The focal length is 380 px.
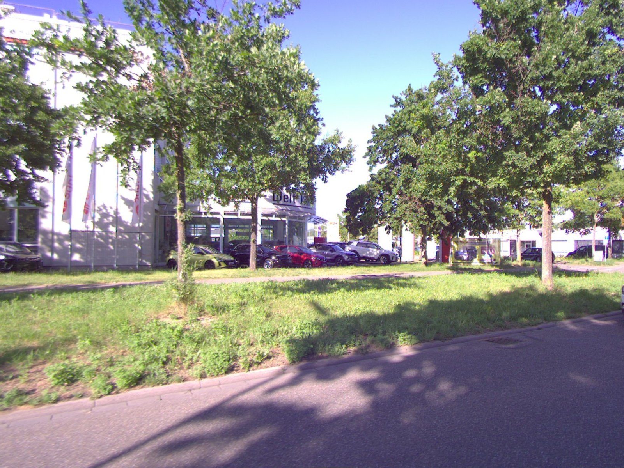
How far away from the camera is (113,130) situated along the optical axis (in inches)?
269

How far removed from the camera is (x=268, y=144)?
717 cm

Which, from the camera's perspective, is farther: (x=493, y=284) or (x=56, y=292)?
(x=493, y=284)

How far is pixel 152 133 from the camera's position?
250 inches

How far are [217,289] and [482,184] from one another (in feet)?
36.8

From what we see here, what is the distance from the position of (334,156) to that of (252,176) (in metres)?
4.21

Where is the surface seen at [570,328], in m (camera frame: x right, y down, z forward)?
(4.94, 1.74, 7.06)

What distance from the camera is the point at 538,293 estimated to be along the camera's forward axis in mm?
10294

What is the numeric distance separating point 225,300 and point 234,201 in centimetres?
1324

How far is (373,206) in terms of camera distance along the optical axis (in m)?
23.0

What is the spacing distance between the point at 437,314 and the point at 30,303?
8.79 meters

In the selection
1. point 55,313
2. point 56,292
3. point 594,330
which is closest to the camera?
point 594,330

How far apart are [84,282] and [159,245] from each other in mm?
12766

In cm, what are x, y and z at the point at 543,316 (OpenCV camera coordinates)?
(490, 167, 785)

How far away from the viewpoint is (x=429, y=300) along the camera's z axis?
939cm

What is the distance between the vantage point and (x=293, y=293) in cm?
1052

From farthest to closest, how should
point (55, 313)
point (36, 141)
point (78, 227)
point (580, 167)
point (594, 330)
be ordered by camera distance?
point (78, 227)
point (36, 141)
point (580, 167)
point (55, 313)
point (594, 330)

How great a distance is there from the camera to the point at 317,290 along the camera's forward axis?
10930 mm

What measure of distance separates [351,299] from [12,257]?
669 inches

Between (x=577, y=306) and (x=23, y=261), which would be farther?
(x=23, y=261)

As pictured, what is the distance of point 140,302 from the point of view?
8225mm

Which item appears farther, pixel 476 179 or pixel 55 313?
pixel 476 179

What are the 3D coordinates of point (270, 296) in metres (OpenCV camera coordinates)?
(-1.07, 1.56, 10.03)
